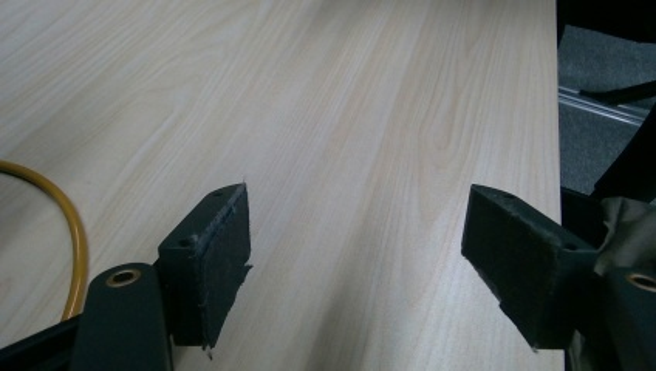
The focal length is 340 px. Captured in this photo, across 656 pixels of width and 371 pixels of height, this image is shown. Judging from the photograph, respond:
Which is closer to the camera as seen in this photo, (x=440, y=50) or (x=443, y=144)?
(x=443, y=144)

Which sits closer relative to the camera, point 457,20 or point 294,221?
point 294,221

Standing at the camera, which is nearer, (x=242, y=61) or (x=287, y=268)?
(x=287, y=268)

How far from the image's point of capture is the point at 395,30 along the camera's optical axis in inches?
10.33

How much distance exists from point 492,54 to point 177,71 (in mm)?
230

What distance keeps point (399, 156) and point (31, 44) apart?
0.847 ft

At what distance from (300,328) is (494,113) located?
0.594ft

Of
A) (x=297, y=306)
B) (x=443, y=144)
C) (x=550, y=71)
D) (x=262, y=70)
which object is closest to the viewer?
(x=297, y=306)

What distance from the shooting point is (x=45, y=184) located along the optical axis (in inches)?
6.63

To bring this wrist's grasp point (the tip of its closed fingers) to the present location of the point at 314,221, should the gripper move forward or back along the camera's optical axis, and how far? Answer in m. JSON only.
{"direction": "forward", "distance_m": 0.058}

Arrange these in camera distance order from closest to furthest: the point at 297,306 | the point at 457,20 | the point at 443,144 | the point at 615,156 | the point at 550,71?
the point at 297,306
the point at 443,144
the point at 550,71
the point at 457,20
the point at 615,156

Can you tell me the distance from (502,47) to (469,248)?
0.748ft

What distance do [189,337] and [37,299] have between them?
4.78 inches

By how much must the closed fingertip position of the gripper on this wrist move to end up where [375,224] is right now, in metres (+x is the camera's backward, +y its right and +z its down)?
(-0.059, 0.015, 0.013)

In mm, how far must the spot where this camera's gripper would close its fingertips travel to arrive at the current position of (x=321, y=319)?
63

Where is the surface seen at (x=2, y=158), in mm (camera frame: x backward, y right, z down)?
(-179, -175, -15)

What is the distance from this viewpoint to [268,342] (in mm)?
141

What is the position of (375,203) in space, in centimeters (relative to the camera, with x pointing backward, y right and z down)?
(-18.0, 2.5, 0.9)

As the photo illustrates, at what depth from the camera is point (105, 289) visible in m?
0.062

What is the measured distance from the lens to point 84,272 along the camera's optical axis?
0.487 feet

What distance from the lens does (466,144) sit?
20.6 centimetres

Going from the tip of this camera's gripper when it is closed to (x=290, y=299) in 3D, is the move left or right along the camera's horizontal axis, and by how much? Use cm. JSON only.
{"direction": "left", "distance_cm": 2.7}

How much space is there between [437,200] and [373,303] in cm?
6.7

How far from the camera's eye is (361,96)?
0.221 meters

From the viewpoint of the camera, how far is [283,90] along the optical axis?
8.64 inches

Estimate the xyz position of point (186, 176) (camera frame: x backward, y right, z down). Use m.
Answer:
(-0.180, -0.076, -0.005)

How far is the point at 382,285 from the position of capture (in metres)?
0.157
